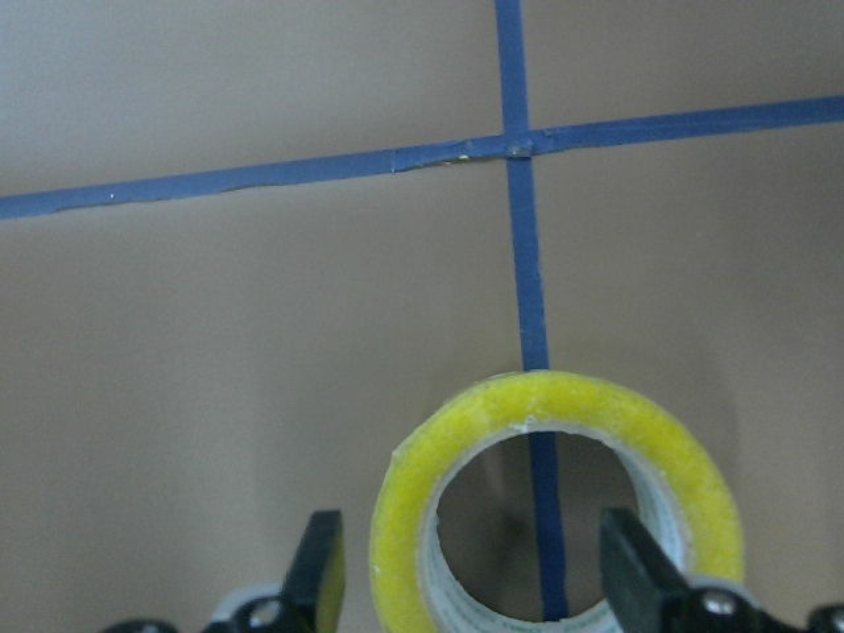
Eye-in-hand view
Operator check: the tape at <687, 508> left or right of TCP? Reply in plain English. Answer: To center on the tape at <687, 508>, the arm must translate right.
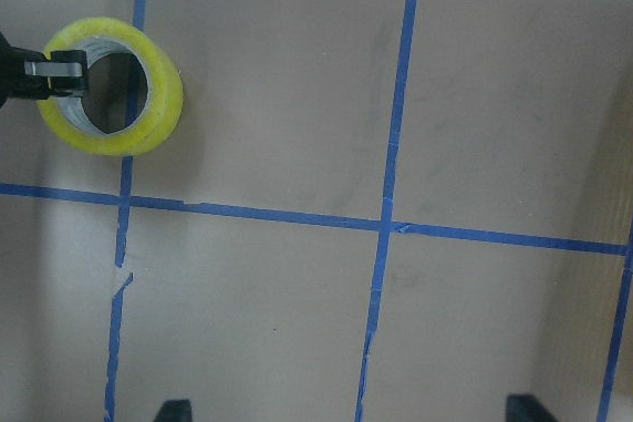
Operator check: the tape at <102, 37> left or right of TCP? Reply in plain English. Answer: To center on the tape at <102, 37>, the arm must translate left.
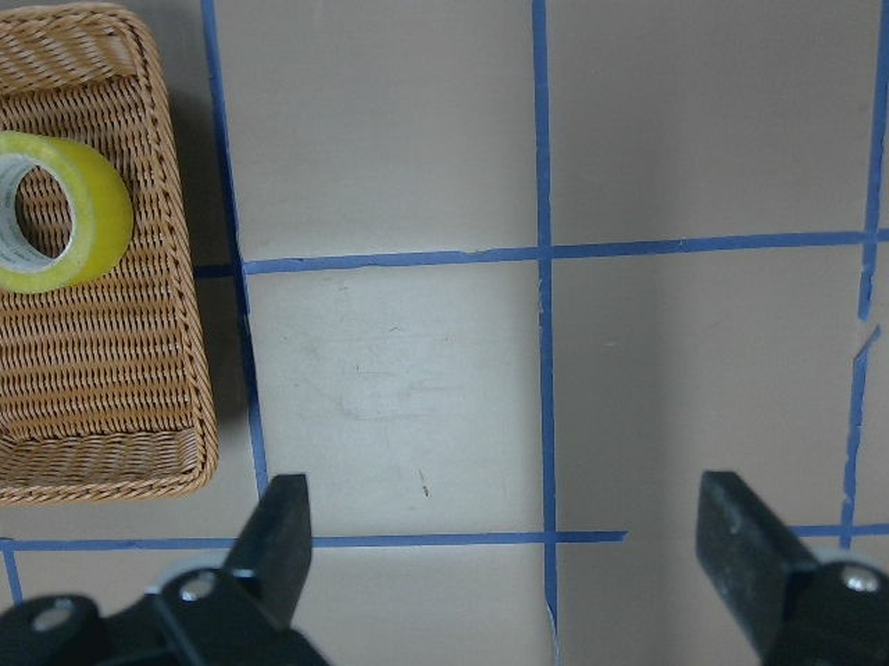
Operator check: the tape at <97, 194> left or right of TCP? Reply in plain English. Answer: To center on the tape at <97, 194>, the arm must translate left.
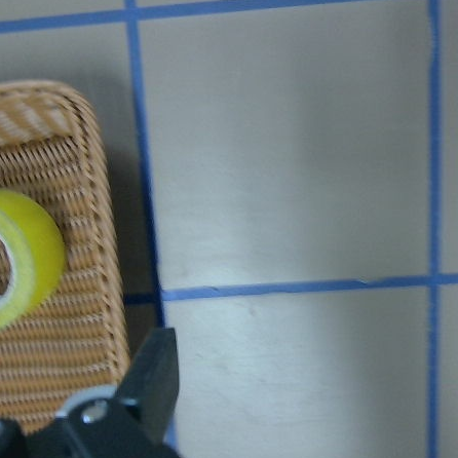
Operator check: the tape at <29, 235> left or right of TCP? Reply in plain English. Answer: To center on the tape at <29, 235>, the arm must translate left.
